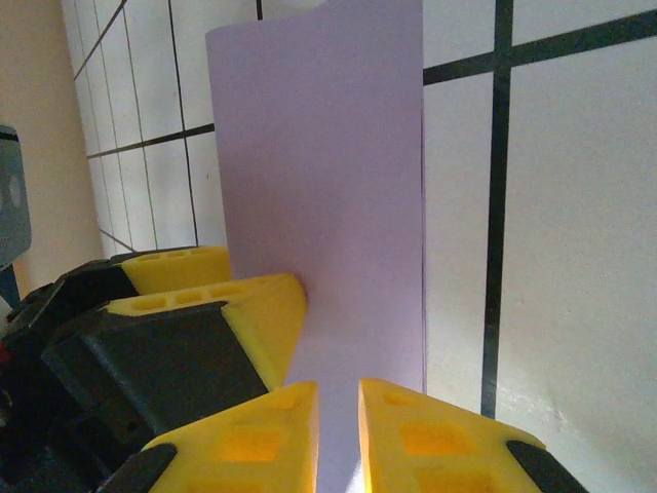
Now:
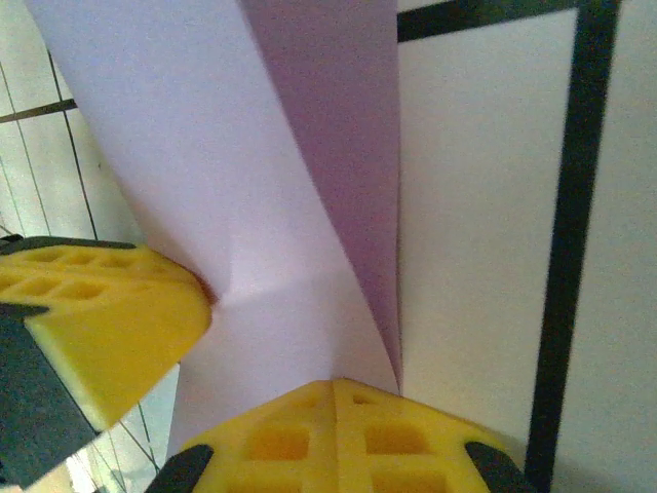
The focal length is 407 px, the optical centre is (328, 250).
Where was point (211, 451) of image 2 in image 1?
on the gripper
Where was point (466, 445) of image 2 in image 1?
on the gripper
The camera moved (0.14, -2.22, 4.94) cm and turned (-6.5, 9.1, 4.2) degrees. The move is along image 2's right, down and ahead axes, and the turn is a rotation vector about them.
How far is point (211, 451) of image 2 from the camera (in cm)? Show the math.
Same point in image 1: it moves with the camera, so can't triangulate
Estimated depth ~ 6.2 cm
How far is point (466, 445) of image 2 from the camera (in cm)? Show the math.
Same point in image 1: it moves with the camera, so can't triangulate
Estimated depth ~ 6.2 cm
